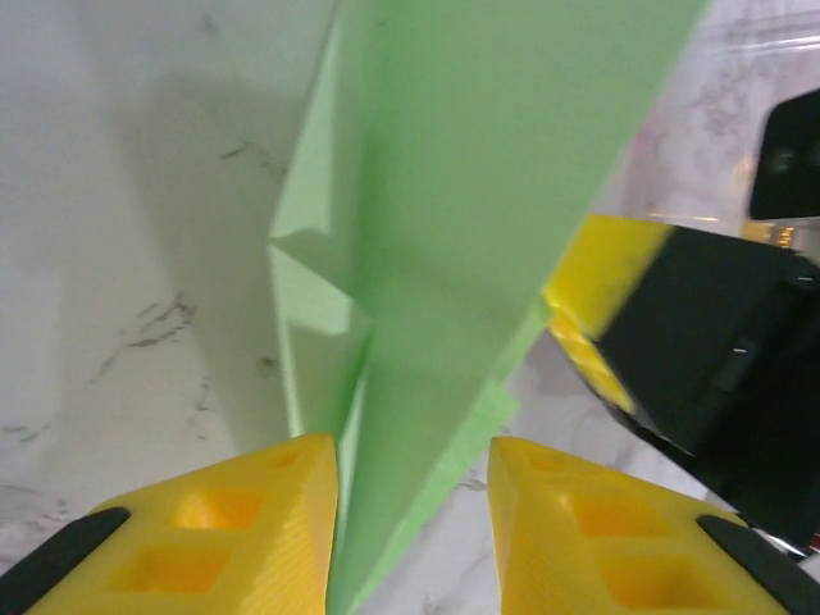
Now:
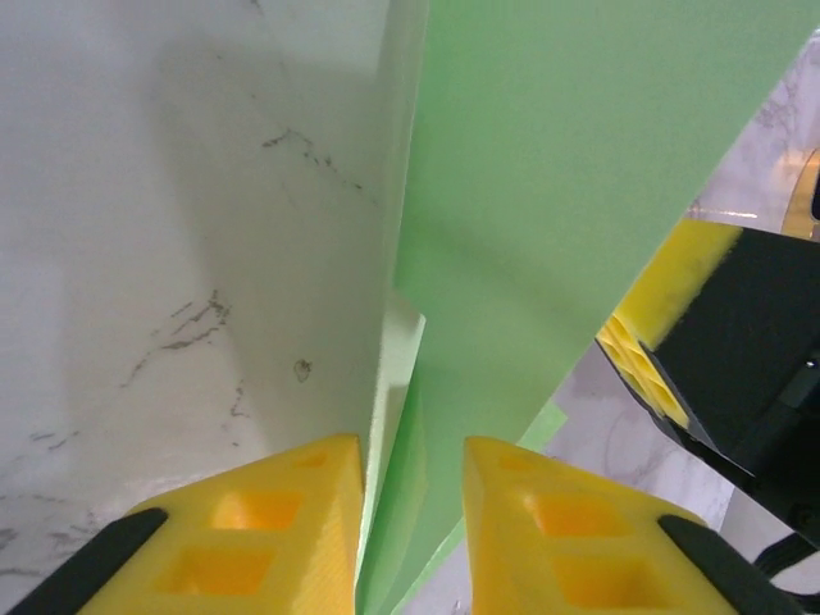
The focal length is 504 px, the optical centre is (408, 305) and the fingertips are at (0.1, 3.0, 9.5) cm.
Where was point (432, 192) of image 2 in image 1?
[378, 197]
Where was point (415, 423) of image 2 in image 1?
[375, 419]
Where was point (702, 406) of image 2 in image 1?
[645, 393]
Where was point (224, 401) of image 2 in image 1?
[190, 396]
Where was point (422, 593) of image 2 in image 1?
[389, 585]
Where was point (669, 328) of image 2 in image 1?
[611, 319]
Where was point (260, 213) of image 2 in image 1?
[221, 219]
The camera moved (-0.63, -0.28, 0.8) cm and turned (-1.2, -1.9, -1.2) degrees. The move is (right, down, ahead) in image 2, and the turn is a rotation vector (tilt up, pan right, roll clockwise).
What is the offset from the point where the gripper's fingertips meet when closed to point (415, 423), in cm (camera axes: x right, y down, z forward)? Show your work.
In image 1: (375, 419)
Lens distortion: small
Corrected for the turn = (375, 419) rotated by (1.2, 1.9, 1.2) degrees = (390, 407)
Parallax in x = 390 - 415 = -25 px
Pixels from centre = 390 - 408 = -18 px
Depth = (focal length * move right - pixels from centre * move ahead) / parallax = (504 * (-0.63) - (-18) * 0.8) / (-25) = (-317.52 - (-14.4)) / (-25) = -303.12 / (-25) = 12.1 cm
Right of the camera = (x - centre x) * depth / focal length = (415 - 408) * 12.1 / 504 = 0.2 cm
Down from the camera = (y - centre y) * depth / focal length = (423 - 305) * 12.1 / 504 = 2.8 cm
Offset = (right, down, depth) - fingertips = (0.2, 2.8, 12.1) - (0.1, 3.0, 9.5) = (0.1, -0.2, 2.6) cm
Would the fingertips close on that exact spot? no
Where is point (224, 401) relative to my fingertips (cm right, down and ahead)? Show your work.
In image 1: (190, 396)
Lens distortion: small
Corrected for the turn = (190, 396) rotated by (1.2, 1.9, 1.2) degrees = (209, 380)
Parallax in y = 380 - 401 = -21 px
Pixels from centre = 380 - 305 = 75 px
Depth = (focal length * move down - pixels from centre * move ahead) / parallax = (504 * (-0.28) - 75 * 0.8) / (-21) = (-141.12 - 60) / (-21) = -201.12 / (-21) = 9.6 cm
Right of the camera = (x - centre x) * depth / focal length = (224 - 408) * 9.6 / 504 = -3.5 cm
Down from the camera = (y - centre y) * depth / focal length = (401 - 305) * 9.6 / 504 = 1.8 cm
Offset = (right, down, depth) - fingertips = (-3.5, 1.8, 9.6) - (0.1, 3.0, 9.5) = (-3.6, -1.2, 0.1) cm
Would the fingertips close on that exact spot? maybe
